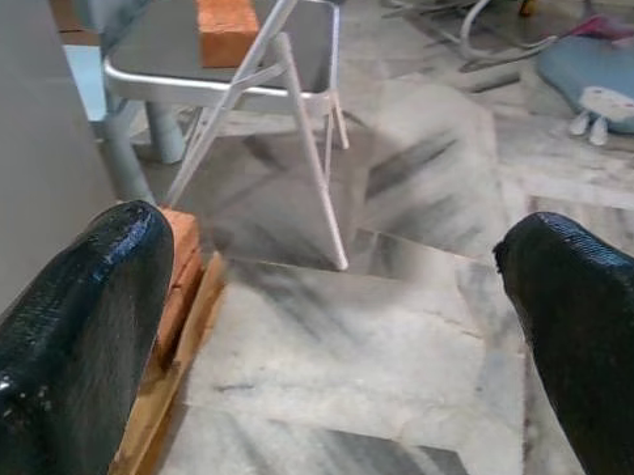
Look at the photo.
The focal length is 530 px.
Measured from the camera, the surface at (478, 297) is 104 centimeters away.
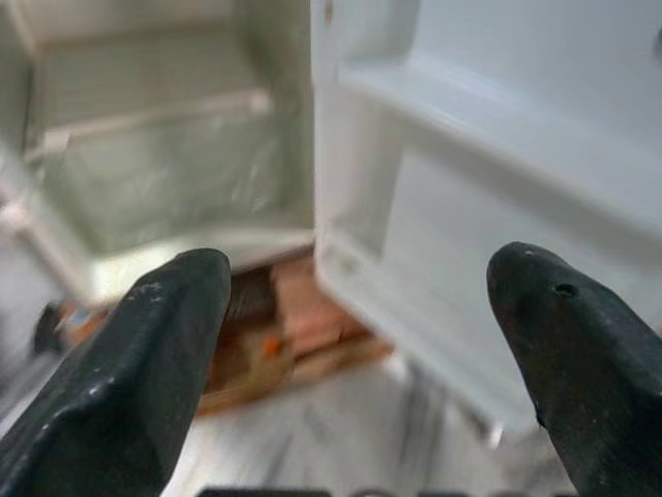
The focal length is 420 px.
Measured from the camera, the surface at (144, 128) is 56 centimeters away.
